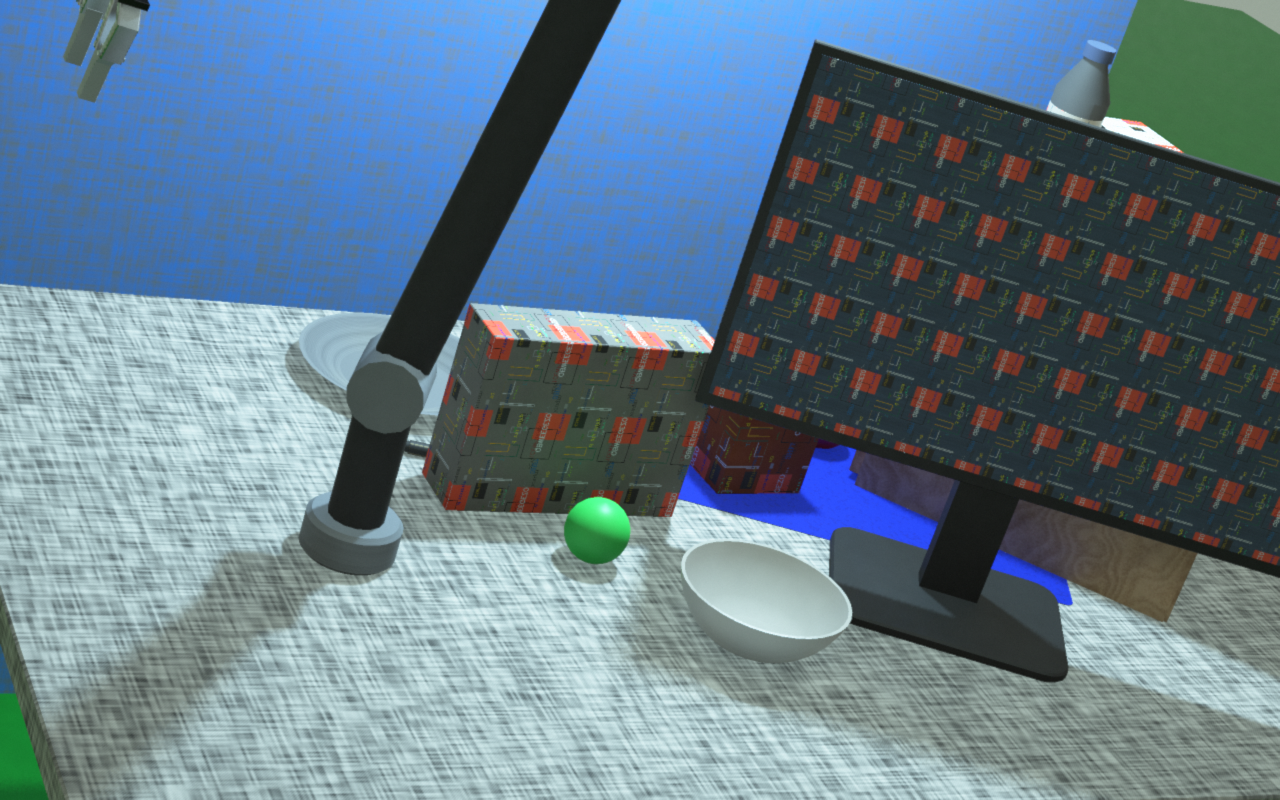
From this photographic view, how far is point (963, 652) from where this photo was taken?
2.047 m

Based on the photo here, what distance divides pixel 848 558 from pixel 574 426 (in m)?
0.293

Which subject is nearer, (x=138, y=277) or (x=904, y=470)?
(x=904, y=470)

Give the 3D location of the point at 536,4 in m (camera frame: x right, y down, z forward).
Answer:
(-0.111, -0.426, 2.535)

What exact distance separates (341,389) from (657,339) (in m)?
0.319

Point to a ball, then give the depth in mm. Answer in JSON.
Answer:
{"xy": [597, 530], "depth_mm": 1978}

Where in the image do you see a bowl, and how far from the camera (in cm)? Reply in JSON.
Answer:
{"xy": [762, 600], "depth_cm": 201.4}

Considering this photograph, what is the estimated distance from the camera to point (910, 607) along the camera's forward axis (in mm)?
2084

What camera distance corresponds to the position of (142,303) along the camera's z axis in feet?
7.244

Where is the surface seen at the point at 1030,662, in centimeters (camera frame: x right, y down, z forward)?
(34.1, 22.9, 205.7)

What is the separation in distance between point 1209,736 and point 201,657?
2.915 feet

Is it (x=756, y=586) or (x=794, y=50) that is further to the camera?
(x=794, y=50)

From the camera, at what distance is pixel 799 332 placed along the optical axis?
202.5 centimetres

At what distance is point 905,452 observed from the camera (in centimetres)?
206.3

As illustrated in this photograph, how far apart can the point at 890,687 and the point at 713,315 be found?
94.4cm

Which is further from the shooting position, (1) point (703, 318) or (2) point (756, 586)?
(1) point (703, 318)

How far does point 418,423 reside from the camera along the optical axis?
2152 mm

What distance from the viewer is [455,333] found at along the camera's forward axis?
2349 millimetres

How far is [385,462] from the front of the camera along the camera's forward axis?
185.7 cm
